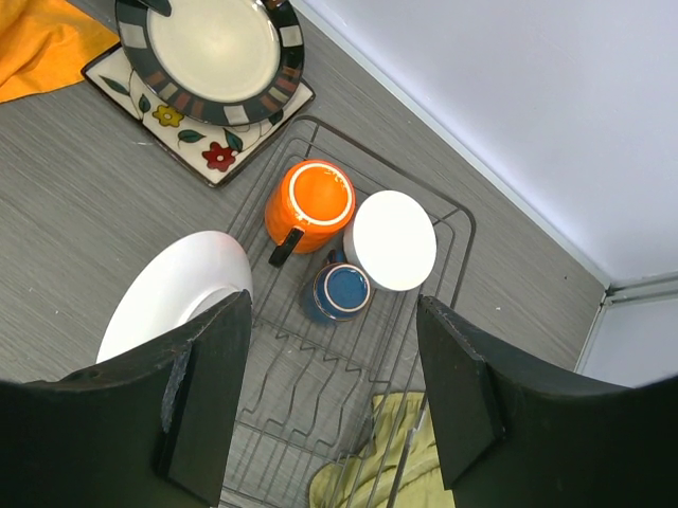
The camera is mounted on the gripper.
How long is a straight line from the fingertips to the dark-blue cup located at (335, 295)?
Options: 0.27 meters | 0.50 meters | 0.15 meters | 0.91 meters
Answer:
0.27 meters
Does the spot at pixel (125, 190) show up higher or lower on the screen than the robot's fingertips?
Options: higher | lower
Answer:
higher
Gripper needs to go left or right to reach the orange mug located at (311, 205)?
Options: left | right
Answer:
left
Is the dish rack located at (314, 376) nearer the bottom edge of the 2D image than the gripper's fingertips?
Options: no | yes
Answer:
yes
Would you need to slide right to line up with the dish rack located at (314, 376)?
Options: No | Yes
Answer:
No
